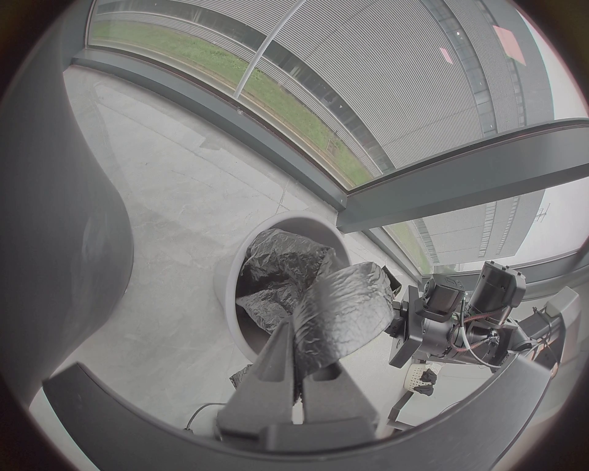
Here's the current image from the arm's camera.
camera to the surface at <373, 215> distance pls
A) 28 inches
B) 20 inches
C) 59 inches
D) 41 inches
B
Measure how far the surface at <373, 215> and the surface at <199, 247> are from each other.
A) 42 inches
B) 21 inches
B
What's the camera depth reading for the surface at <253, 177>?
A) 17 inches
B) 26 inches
A
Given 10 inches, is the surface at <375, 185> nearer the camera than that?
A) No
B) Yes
A
